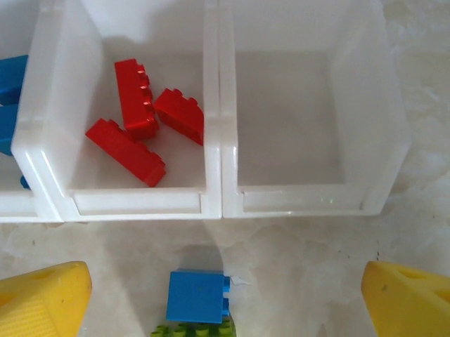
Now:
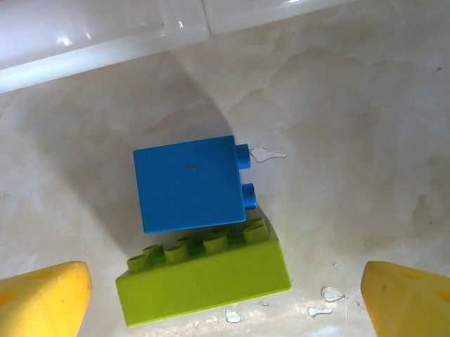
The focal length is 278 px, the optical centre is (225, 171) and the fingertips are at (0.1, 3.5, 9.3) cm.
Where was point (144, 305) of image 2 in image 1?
out of view
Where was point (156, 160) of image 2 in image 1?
[182, 279]
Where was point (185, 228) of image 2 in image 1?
[187, 320]
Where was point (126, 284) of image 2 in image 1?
out of view
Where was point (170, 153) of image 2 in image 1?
[190, 277]
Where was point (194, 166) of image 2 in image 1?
[200, 287]
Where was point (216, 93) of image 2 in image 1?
[218, 239]
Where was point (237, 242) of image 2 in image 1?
[214, 334]
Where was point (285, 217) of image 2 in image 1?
[244, 322]
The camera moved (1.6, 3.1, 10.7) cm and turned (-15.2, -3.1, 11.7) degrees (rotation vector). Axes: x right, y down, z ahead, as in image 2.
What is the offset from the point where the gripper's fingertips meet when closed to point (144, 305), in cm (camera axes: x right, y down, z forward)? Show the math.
Match in image 1: out of view, so can't triangulate
Estimated depth ≈ 10.2 cm
Right of the camera = (x - centre x) × depth / focal length = (144 - 225) × 10.2 / 278 = -3.0 cm
Down from the camera = (y - centre y) × depth / focal length = (305 - 171) × 10.2 / 278 = 4.9 cm
From the fingertips = (right, down, depth) - fingertips = (-3.0, 4.9, 10.2) - (0.1, 3.5, 9.3) = (-3.1, 1.4, 0.9) cm
Between the fingers? maybe
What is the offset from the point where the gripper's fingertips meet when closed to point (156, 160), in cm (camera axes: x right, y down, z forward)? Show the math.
Match in image 1: (182, 279)
Lens distortion: small
With the camera's turn undone = (182, 279) rotated by (15.2, 3.1, -11.7) degrees = (214, 205)
Parallax in x = 214 - 156 = 58 px
Pixels from centre = 214 - 225 = -11 px
Depth = (focal length × move right - pixels from centre × move ahead) / parallax = (278 × 1.6 - (-11) × 10.7) / 58 = (444.8 - (-117.7)) / 58 = 562.5 / 58 = 9.7 cm
Right of the camera = (x - centre x) × depth / focal length = (156 - 225) × 9.7 / 278 = -2.4 cm
Down from the camera = (y - centre y) × depth / focal length = (160 - 171) × 9.7 / 278 = -0.4 cm
From the fingertips = (right, down, depth) - fingertips = (-2.4, -0.4, 9.7) - (0.1, 3.5, 9.3) = (-2.5, -3.9, 0.4) cm
Between the fingers? no
